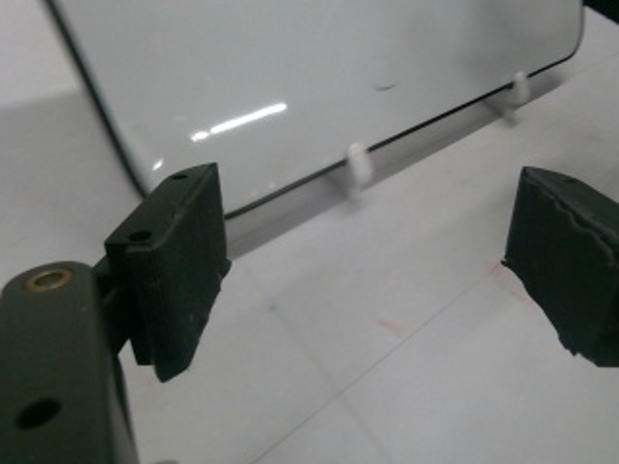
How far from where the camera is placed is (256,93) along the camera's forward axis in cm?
19.8

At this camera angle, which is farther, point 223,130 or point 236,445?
point 223,130

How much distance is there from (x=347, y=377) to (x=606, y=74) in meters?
0.421

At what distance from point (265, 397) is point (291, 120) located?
0.129 meters

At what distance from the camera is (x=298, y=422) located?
17.4cm

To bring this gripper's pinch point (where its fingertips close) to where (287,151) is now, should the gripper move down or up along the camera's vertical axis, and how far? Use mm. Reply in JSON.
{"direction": "up", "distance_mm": 35}

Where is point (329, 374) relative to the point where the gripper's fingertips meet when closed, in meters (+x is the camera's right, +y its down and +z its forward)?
(-0.004, 0.068, 0.081)

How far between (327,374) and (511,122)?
25.4cm

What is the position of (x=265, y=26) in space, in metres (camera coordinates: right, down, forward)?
(-0.020, -0.095, 0.195)

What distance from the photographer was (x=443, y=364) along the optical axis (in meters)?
0.197

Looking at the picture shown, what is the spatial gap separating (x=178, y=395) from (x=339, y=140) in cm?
14.4

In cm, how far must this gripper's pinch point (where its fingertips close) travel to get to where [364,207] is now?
14.3

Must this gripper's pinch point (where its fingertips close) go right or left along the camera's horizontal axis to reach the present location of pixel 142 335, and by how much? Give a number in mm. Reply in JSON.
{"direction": "left", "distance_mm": 45}

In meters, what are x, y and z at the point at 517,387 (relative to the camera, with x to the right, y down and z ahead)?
(0.100, 0.075, 0.194)

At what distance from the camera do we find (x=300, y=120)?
0.695 ft

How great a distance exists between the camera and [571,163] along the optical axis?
306mm

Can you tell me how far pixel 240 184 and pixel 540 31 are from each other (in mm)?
279

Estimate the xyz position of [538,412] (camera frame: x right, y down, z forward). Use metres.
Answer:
(0.108, 0.085, 0.189)

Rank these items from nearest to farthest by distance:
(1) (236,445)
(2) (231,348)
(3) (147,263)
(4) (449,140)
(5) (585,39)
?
(3) (147,263)
(1) (236,445)
(2) (231,348)
(4) (449,140)
(5) (585,39)

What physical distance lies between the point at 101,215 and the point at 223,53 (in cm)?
10.3

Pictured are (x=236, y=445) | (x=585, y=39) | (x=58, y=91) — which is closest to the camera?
(x=236, y=445)

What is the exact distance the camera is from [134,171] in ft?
0.573

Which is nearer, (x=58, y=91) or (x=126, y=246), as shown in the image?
(x=126, y=246)

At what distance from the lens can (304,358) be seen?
0.625 feet

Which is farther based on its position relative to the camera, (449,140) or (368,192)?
(449,140)

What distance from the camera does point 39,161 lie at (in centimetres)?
23.5

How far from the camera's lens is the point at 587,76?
0.390 metres
